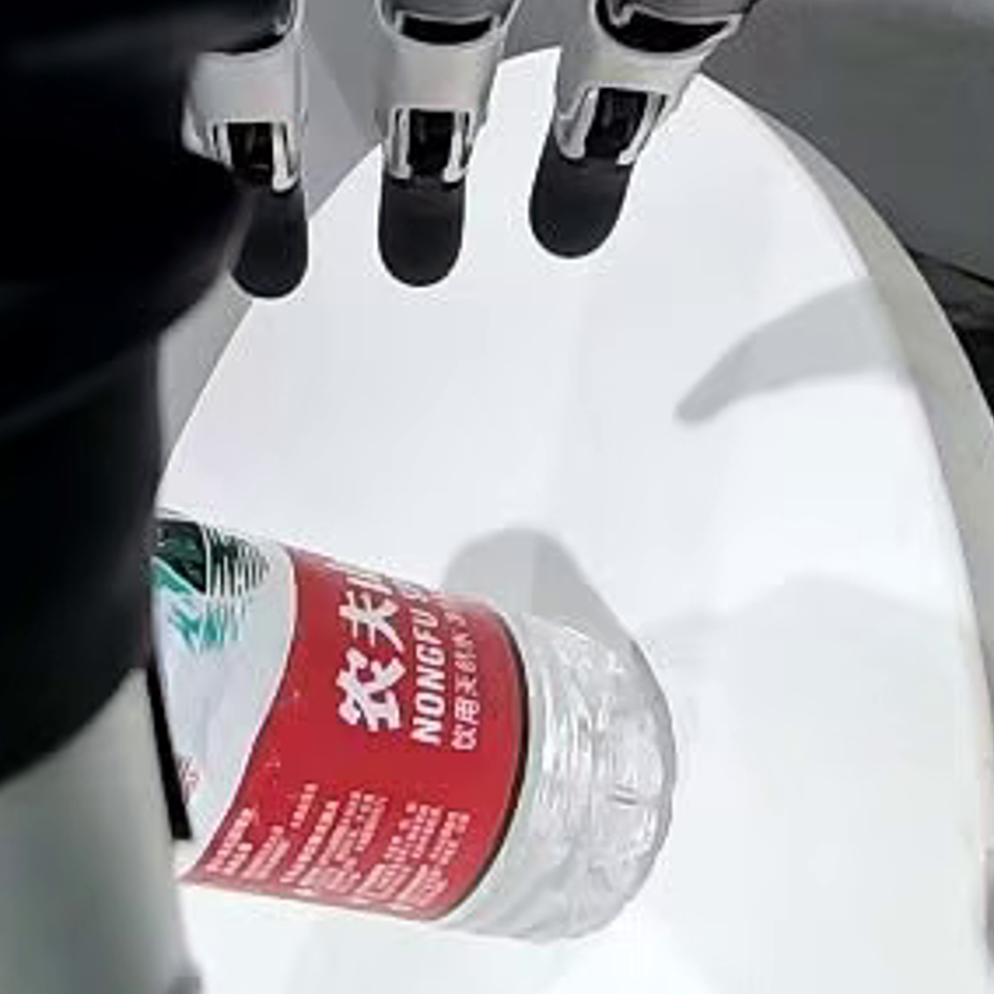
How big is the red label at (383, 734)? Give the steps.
True size ≈ 5.4 cm
Edge pixels: (330, 902), (430, 592)
Size in pixels = sqrt((430 - 330)^2 + (902 - 592)^2) = 326 px
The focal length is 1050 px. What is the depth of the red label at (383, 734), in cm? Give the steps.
Distance = focal length * true size / size in pixels = 1050 * 5.4 / 326 = 17.4 cm
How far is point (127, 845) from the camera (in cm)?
7.3
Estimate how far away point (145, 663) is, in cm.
7.2
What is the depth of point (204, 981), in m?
0.327
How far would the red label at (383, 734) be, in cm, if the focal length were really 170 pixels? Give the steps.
Distance = focal length * true size / size in pixels = 170 * 5.4 / 326 = 2.8 cm
